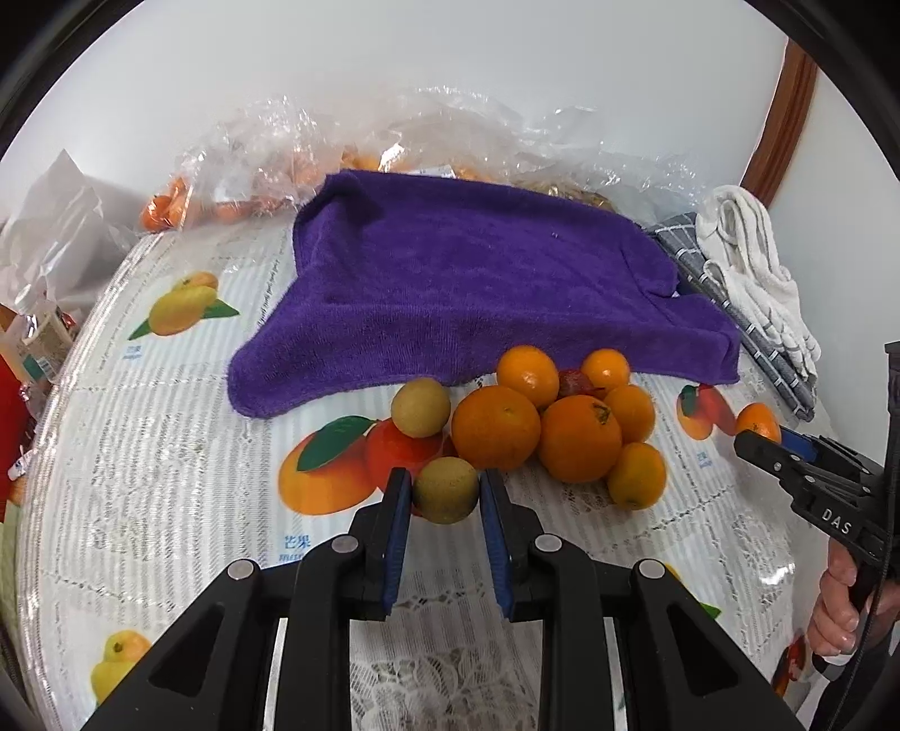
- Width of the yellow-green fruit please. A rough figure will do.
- around 3 cm
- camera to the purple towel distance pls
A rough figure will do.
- around 24 cm
